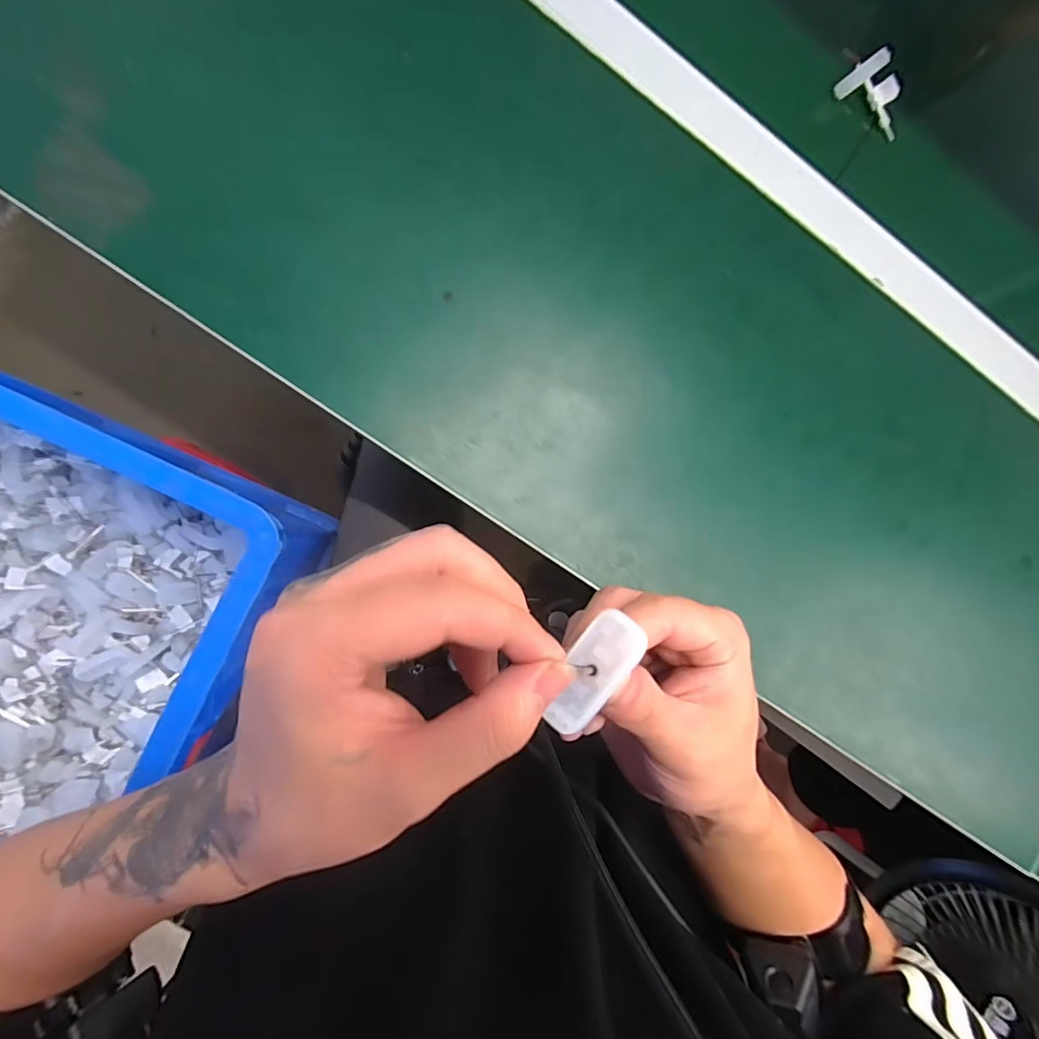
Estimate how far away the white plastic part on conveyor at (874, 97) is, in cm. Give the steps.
Edges: (886, 45), (887, 141)
Real size ≈ 7.1 cm
Apparent size = √((887 - 886)² + (141 - 45)²) = 96 px
Focal length ≈ 500 px
Depth = focal length · real size / apparent size = 500 · 7.1 / 96 = 37.0 cm
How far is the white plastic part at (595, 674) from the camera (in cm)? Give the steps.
Edges: (634, 621), (549, 726)
Real size ≈ 4.4 cm
Apparent size = √((634 - 549)² + (726 - 621)²) = 135 px
Depth = focal length · real size / apparent size = 500 · 4.4 / 135 = 16.3 cm
